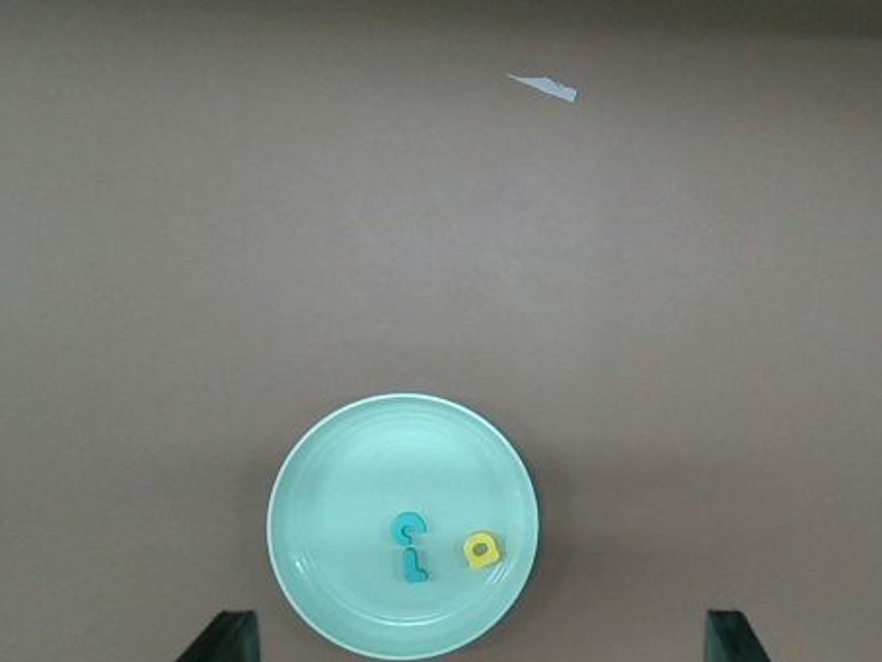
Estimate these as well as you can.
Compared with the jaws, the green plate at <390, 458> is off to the left.
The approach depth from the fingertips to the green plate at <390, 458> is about 40.6 centimetres.
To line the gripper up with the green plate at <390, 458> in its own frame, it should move 9.8 centimetres left and 6.3 centimetres down.
